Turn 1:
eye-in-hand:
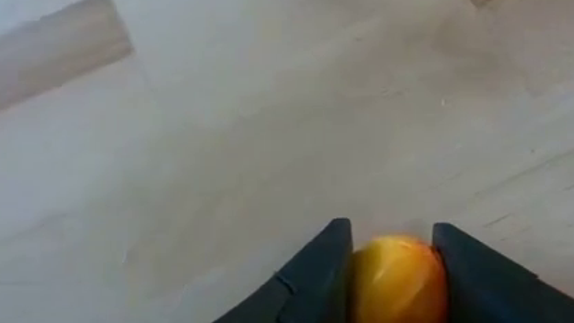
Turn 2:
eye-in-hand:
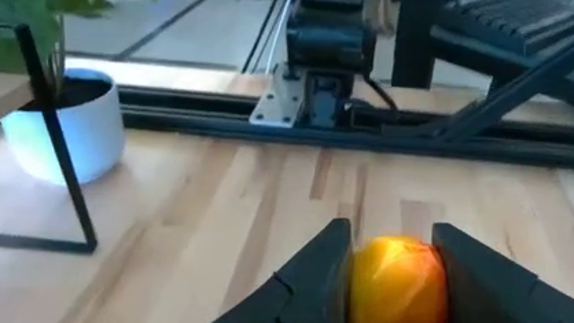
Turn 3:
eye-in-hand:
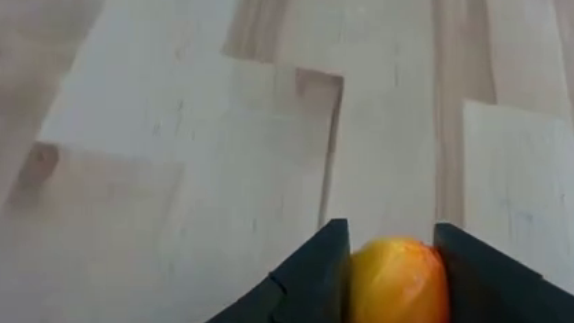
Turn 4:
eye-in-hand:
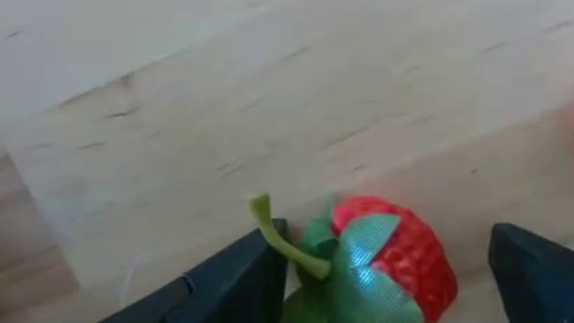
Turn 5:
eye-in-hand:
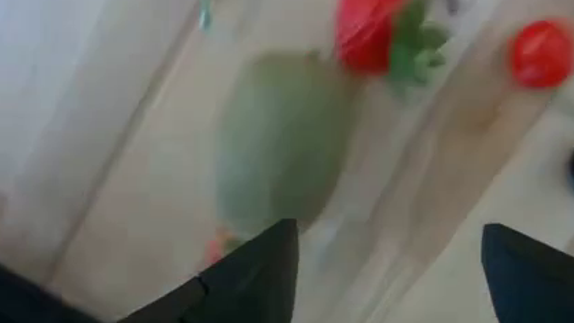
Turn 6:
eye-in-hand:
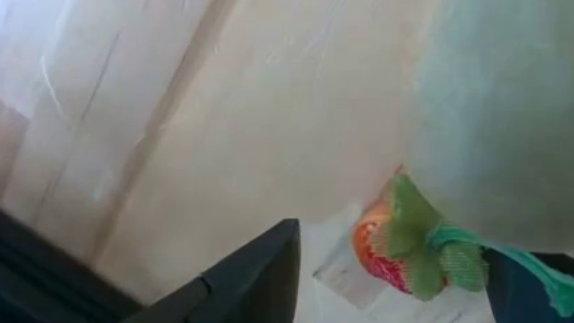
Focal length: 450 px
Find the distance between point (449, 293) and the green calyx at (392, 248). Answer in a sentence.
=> distance from point (449, 293) to the green calyx at (392, 248) is roughly 2.2 cm
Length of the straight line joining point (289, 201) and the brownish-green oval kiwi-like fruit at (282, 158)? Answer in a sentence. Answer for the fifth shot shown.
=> The vector from point (289, 201) to the brownish-green oval kiwi-like fruit at (282, 158) has a length of 1.6 cm.
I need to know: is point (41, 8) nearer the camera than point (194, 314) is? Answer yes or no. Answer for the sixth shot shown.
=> no
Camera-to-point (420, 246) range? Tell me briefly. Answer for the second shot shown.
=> Measured from the camera, point (420, 246) is 9.4 cm away.
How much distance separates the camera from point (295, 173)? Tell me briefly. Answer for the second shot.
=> The camera is separated from point (295, 173) by 45.7 cm.
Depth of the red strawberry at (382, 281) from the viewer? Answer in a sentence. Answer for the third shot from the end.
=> The scene depth at the red strawberry at (382, 281) is 8.3 cm.
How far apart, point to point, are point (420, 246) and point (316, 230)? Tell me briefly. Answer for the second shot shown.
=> Going straight from point (420, 246) to point (316, 230) covers 29.7 cm.
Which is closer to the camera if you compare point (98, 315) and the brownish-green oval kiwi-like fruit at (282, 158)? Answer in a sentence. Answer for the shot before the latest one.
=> Between the brownish-green oval kiwi-like fruit at (282, 158) and point (98, 315), the nearer to the camera turns out to be the brownish-green oval kiwi-like fruit at (282, 158).
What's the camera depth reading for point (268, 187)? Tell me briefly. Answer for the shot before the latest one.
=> Looking through the camera, point (268, 187) is about 15.5 cm away.
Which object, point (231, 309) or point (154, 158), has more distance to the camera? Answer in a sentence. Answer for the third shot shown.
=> Comparing point (154, 158) and point (231, 309), the more distant object is point (154, 158).
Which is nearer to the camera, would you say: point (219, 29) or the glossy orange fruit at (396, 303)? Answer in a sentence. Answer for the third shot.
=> Of the glossy orange fruit at (396, 303) and point (219, 29), the one nearer the lens is the glossy orange fruit at (396, 303).
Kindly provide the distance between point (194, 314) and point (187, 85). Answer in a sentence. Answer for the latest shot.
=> A straight line from point (194, 314) to point (187, 85) would be 5.9 cm long.
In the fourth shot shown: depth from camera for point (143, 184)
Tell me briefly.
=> Point (143, 184) is at a depth of 11.3 cm.
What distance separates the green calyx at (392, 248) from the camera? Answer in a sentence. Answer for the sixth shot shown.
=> The green calyx at (392, 248) has a depth from the camera of 9.8 cm.
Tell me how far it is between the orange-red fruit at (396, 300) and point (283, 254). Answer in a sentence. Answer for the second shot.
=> In the real scene, the orange-red fruit at (396, 300) and point (283, 254) are separated by 28.4 cm, point to point.
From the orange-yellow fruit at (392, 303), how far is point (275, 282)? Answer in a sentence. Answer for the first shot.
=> The distance from the orange-yellow fruit at (392, 303) to point (275, 282) is 2.7 cm.
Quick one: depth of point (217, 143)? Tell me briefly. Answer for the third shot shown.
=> Point (217, 143) has a depth from the camera of 14.2 cm.
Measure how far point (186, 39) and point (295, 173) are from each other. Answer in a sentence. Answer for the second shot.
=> In the real scene, point (186, 39) and point (295, 173) are separated by 290.9 cm, point to point.
